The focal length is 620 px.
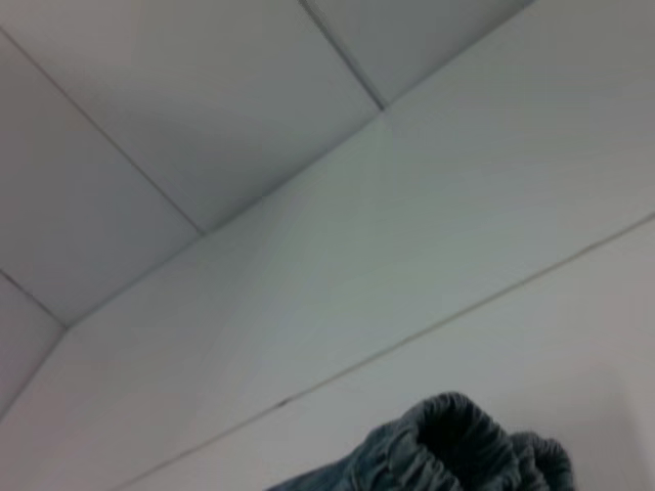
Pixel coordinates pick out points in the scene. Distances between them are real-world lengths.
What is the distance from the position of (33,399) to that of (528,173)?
2.859ft

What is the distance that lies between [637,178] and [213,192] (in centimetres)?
71.4

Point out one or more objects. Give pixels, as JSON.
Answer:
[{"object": "gathered waistband", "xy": [454, 445]}]

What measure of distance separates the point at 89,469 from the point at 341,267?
332 mm

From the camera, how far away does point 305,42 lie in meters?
0.865

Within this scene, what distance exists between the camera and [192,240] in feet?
3.474

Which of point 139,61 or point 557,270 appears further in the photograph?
point 139,61

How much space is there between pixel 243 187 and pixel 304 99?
0.178m

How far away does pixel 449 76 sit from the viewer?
845mm

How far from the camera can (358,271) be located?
57.4 centimetres

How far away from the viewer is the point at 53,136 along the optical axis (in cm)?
98.0

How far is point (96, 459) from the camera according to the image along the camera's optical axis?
2.122 feet

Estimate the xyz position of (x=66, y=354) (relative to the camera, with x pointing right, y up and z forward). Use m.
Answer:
(-0.469, -0.188, 1.095)

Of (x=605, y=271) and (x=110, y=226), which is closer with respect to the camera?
(x=605, y=271)

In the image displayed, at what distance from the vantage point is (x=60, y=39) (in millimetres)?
895

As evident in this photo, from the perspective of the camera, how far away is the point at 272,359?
1.814 feet

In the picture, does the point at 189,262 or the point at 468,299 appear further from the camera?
the point at 189,262

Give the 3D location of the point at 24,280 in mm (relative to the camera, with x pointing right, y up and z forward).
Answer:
(-570, -62, 1152)
